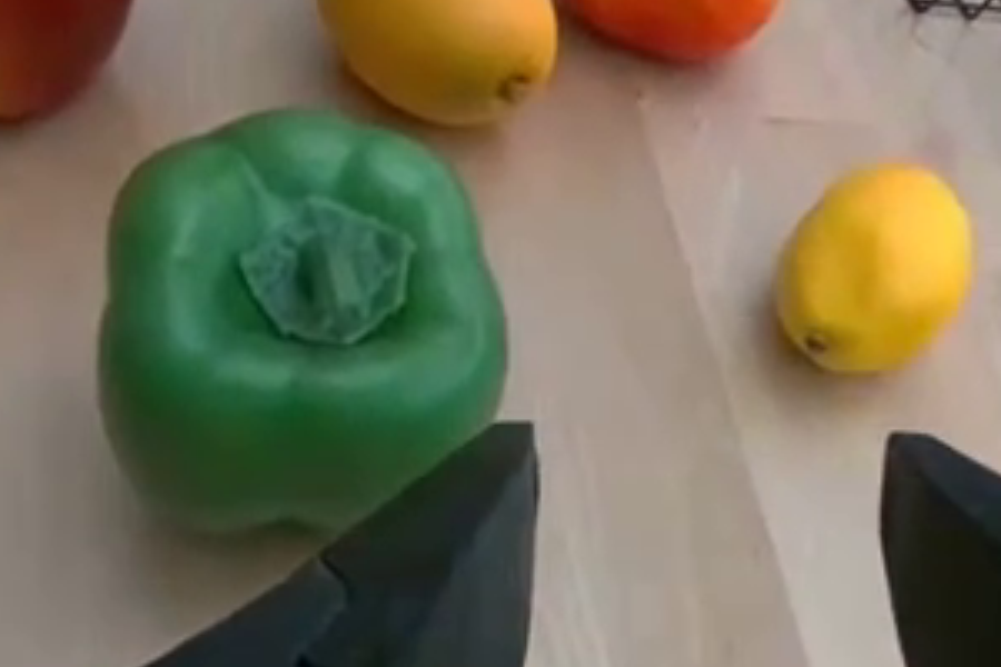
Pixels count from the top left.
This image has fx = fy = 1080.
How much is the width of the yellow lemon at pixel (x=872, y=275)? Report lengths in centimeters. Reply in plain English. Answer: A gripper closing on the yellow lemon at pixel (x=872, y=275) needs an opening of about 6.3 centimeters.
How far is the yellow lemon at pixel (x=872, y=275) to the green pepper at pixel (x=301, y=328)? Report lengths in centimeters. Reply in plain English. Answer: Measured point to point, the yellow lemon at pixel (x=872, y=275) and the green pepper at pixel (x=301, y=328) are 15.6 centimeters apart.
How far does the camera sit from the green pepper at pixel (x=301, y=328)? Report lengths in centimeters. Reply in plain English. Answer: Along the camera's viewing axis, the green pepper at pixel (x=301, y=328) is 18.5 centimeters out.
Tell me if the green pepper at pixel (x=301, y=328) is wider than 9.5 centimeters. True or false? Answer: false
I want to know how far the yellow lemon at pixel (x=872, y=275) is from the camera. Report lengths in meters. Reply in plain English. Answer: The camera sees the yellow lemon at pixel (x=872, y=275) at a depth of 0.283 meters.
